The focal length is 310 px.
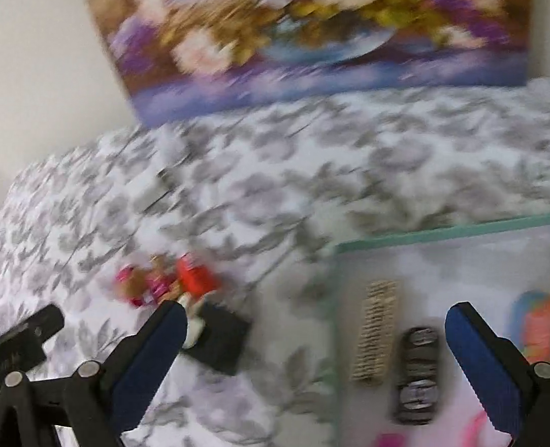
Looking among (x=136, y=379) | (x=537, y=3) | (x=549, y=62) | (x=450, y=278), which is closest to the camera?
(x=136, y=379)

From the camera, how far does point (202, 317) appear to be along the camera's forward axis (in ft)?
0.79

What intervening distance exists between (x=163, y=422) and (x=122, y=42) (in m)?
0.46

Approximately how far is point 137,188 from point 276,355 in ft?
0.83

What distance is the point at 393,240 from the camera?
0.749 feet

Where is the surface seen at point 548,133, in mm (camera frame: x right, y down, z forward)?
(326, -107, 256)

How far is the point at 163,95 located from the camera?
0.42 m

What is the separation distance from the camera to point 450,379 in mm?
181

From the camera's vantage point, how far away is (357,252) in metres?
0.24

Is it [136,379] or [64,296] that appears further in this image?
[64,296]

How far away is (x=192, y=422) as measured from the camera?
0.721 feet

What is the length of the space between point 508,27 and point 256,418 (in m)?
0.50

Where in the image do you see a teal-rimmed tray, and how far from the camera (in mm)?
[460, 232], 215 mm

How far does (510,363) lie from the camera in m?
0.06

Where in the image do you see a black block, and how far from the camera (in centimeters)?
(224, 336), 22.7 centimeters

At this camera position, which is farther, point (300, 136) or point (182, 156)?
point (182, 156)

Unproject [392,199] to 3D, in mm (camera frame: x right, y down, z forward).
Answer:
(109, -22, 275)

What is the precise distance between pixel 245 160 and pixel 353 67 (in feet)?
0.59

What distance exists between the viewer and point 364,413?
18.9 cm
